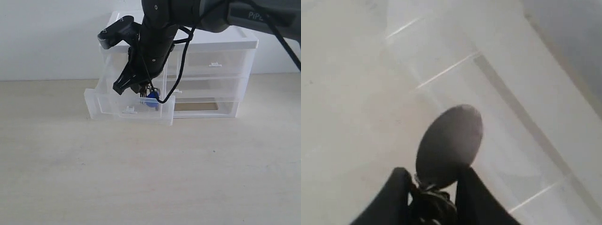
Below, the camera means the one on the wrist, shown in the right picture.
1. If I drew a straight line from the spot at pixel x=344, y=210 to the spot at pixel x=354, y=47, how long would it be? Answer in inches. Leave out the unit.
6
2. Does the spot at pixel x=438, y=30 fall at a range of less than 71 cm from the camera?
Yes
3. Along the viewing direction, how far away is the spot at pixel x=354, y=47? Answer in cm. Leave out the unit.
27
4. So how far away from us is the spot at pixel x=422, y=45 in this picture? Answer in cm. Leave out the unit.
29
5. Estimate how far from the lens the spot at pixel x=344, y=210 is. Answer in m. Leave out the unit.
0.25
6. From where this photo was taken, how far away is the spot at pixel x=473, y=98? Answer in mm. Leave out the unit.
289
